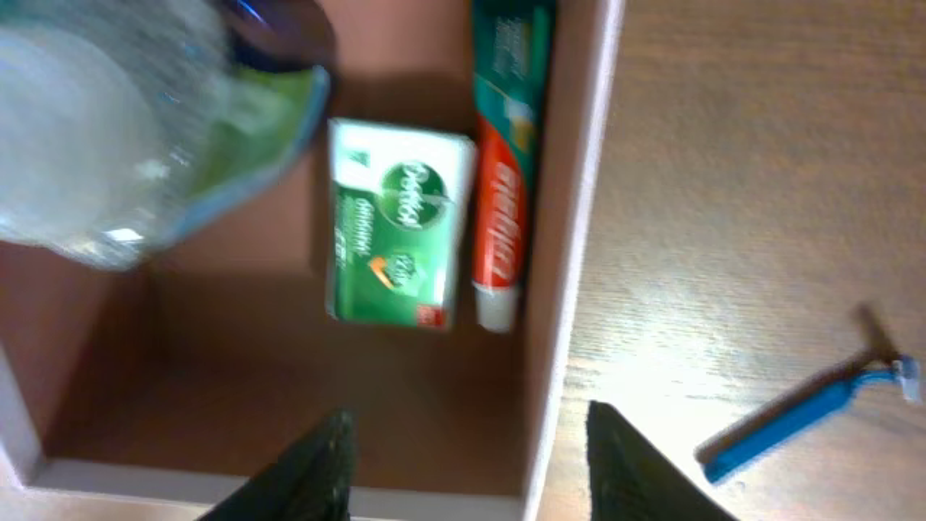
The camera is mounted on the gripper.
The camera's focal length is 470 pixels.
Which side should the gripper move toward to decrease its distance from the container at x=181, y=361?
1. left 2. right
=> 1.
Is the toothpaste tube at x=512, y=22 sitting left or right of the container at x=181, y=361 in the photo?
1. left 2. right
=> 2.
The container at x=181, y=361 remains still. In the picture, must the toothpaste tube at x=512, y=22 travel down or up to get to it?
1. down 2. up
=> 1.
